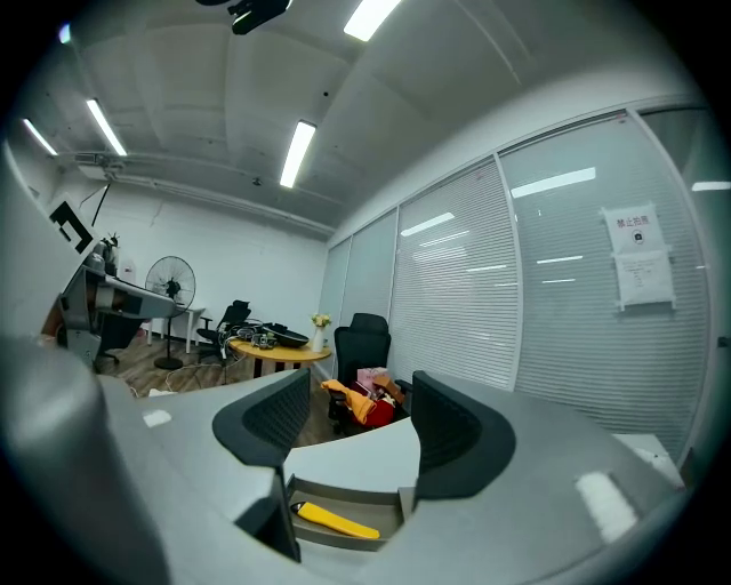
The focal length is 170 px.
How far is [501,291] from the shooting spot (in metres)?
0.817

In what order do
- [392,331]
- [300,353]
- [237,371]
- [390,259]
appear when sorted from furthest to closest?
[237,371]
[390,259]
[392,331]
[300,353]

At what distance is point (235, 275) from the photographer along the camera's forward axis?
274.5 cm

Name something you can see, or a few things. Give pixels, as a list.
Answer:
- knife (338, 525)

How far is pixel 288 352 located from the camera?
125.6 centimetres

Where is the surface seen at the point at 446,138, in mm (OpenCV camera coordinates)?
(795, -1467, 1267)

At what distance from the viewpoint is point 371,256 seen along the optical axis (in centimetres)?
204.6

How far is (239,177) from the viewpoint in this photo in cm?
267.6

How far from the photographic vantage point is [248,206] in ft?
8.160

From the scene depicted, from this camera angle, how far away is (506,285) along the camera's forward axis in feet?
2.625

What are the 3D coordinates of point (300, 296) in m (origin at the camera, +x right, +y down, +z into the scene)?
(-1.222, 0.124, 3.248)

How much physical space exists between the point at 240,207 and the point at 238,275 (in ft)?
4.052

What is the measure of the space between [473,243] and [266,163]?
3.640 metres

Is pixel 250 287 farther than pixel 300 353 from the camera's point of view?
Yes

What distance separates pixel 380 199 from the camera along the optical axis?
6.841ft

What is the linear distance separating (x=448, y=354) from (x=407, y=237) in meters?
1.080

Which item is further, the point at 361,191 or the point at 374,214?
the point at 361,191

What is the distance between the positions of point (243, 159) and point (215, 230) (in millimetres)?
1457
